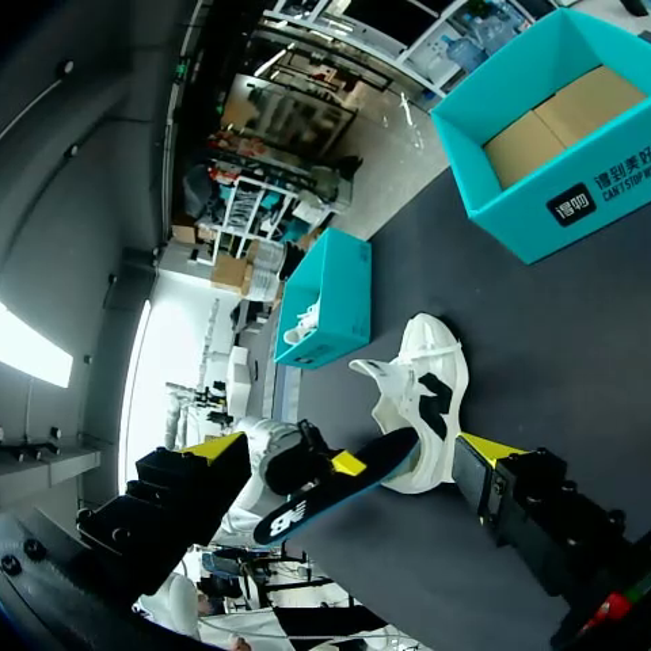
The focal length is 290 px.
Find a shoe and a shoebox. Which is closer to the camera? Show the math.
Shoe: at (422, 385), depth ≈ 39.5 cm
Shoebox: at (331, 277), depth ≈ 67.4 cm
Compare the depths: 39.5 < 67.4
Answer: shoe
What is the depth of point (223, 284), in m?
2.695
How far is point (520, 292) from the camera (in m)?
0.352
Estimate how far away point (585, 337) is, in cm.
25.4
